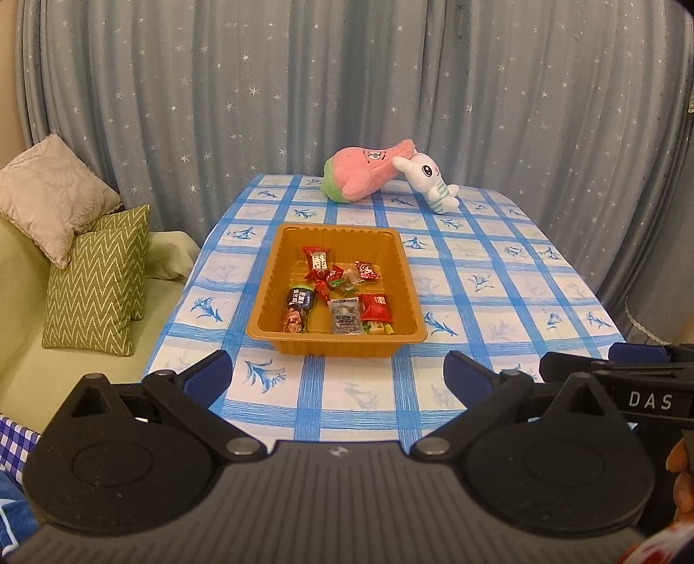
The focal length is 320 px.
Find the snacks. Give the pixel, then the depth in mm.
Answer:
[346,316], 454 mm

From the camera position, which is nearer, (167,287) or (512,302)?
(512,302)

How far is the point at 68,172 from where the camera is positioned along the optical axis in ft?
2.635

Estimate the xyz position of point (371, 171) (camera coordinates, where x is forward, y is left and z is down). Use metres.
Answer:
(0.747, -0.079, -0.246)

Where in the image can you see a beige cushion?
(48, 195)

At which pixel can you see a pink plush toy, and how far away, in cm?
(369, 174), 74.4 cm

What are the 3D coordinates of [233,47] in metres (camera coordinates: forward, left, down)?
(0.750, 0.311, -0.674)

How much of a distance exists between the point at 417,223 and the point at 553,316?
377 millimetres

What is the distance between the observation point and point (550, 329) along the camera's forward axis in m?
0.468

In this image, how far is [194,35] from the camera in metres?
0.712

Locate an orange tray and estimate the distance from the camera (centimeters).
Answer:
[260, 323], 38.9 centimeters

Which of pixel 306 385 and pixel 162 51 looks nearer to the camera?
pixel 306 385

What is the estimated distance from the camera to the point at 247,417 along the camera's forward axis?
0.341 m

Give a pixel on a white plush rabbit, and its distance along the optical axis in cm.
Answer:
[430, 180], 72.5 cm

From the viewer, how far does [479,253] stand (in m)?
0.649

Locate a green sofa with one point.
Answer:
[26,347]

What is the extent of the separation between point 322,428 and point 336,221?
0.486 m

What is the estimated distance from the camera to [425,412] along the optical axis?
35.7cm

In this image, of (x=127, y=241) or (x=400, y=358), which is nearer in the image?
(x=400, y=358)

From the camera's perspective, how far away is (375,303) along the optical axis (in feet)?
1.562

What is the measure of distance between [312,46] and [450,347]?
860 millimetres

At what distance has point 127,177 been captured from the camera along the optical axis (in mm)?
987

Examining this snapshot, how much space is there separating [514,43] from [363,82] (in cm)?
52.9
